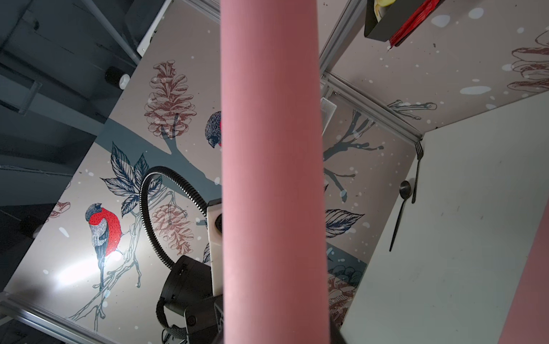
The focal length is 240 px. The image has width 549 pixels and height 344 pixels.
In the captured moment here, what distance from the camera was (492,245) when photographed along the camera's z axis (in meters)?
0.439

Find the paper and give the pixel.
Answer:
(271,192)

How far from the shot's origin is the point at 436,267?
1.716ft

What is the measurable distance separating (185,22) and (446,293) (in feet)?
3.275

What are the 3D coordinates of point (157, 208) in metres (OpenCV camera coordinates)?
(-0.378, 0.110, 0.784)

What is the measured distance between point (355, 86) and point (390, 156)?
263mm

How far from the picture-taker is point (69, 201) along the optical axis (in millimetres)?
752

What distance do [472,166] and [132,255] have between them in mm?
971

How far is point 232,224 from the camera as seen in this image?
0.228 ft

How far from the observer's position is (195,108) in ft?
2.691

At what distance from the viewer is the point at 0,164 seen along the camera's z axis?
2.144 metres

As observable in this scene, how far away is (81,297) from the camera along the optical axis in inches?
28.74

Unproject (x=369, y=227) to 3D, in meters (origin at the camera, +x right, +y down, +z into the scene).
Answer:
(0.335, 0.184, 0.856)

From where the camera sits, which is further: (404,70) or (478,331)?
(404,70)

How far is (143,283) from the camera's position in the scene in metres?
0.757

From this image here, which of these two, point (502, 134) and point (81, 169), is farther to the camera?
point (81, 169)

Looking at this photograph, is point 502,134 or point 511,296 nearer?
point 511,296

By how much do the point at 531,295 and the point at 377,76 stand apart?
0.605m
